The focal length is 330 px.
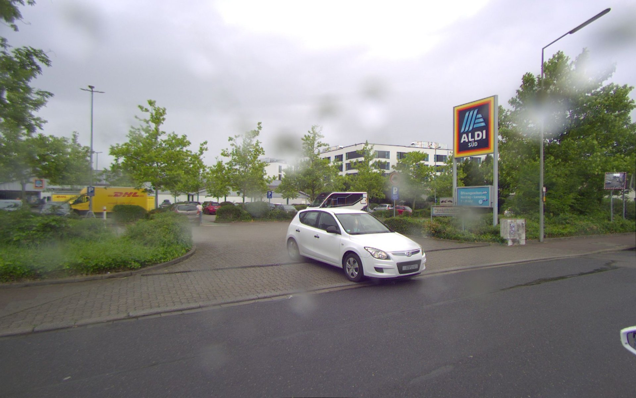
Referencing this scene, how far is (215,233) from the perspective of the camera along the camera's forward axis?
14.3m

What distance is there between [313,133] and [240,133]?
8.35 metres

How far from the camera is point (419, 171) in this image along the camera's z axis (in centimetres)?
4328

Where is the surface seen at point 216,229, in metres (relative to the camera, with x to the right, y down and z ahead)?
(-5.45, 1.39, 17.17)

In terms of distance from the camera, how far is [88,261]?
21.3ft

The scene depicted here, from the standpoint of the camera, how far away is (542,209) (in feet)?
58.9

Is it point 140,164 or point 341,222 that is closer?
point 341,222

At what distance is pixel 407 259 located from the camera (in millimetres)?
6772

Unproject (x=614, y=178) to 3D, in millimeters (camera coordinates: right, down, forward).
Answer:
(17185, -1275, 19077)

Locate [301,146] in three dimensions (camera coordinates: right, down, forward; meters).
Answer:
(-1.99, -5.57, 34.38)

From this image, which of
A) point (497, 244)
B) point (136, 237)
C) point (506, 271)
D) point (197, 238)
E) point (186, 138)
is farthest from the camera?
point (186, 138)

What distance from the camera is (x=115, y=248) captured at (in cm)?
693

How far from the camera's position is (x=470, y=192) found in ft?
50.8

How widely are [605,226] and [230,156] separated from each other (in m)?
25.8

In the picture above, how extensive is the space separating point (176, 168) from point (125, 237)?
15.9 meters

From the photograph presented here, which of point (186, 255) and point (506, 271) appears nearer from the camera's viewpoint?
point (506, 271)

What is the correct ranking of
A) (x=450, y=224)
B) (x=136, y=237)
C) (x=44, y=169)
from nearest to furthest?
(x=136, y=237) → (x=450, y=224) → (x=44, y=169)

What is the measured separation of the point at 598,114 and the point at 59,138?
3363 cm

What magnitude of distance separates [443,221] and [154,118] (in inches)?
834

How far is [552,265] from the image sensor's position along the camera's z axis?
8.65 meters

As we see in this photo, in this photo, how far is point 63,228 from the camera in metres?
7.69

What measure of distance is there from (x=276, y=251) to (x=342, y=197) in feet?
69.0

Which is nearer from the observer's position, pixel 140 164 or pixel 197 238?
pixel 197 238
